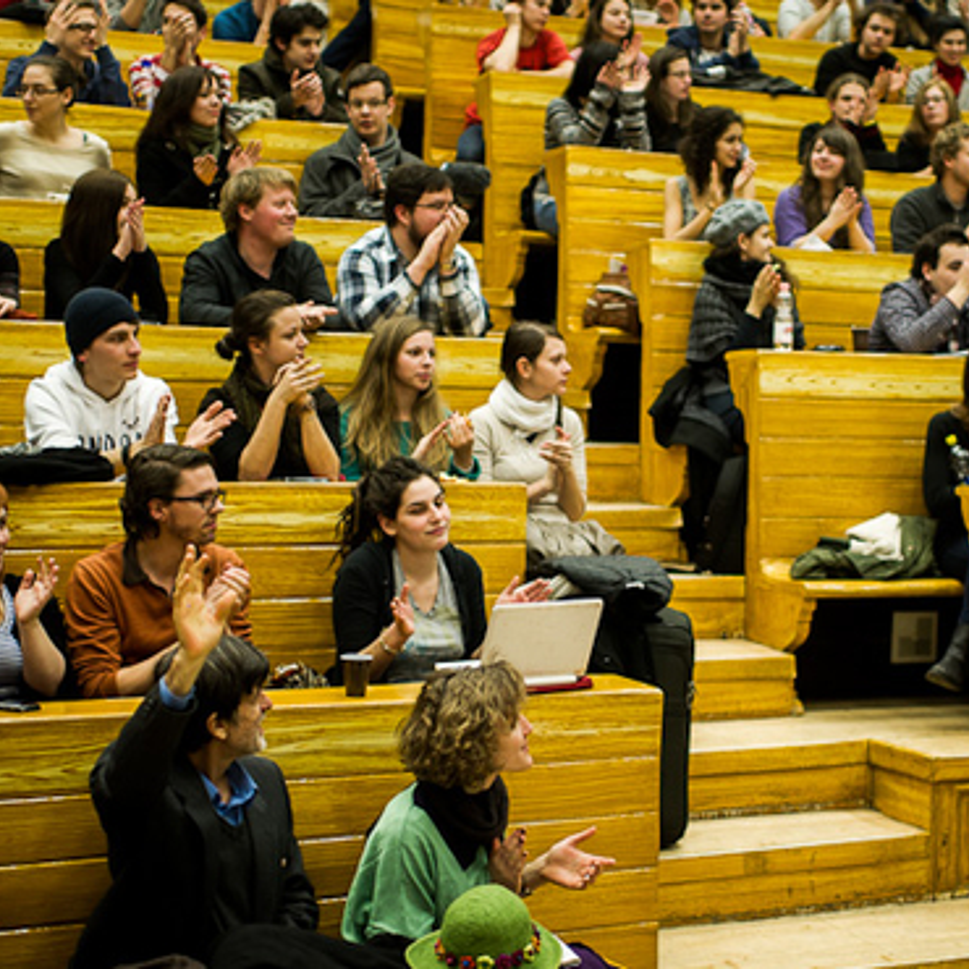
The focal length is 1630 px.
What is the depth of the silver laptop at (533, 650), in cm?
325.2
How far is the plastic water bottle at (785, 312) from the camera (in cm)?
507.4
